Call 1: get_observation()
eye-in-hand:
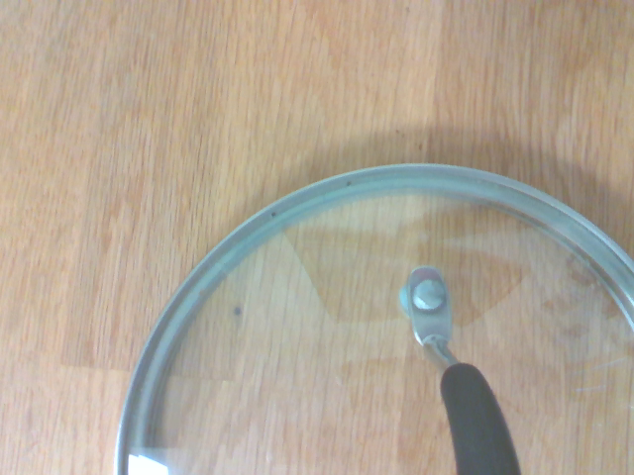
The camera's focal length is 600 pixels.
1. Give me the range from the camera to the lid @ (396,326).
7.1 inches.
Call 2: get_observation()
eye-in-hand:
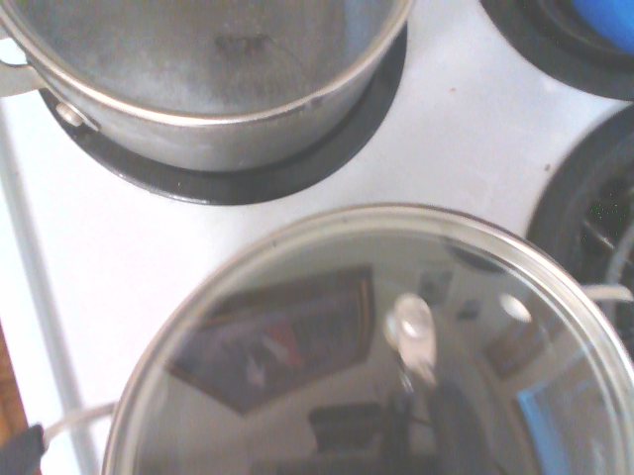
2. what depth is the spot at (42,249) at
10.9 inches.
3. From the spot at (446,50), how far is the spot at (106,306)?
8.3 inches.
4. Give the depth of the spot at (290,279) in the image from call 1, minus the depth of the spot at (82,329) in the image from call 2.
-3.7 inches.
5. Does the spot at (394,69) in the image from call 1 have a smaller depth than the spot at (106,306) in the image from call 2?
Yes.
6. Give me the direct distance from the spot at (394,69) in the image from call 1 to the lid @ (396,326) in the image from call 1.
3.1 inches.
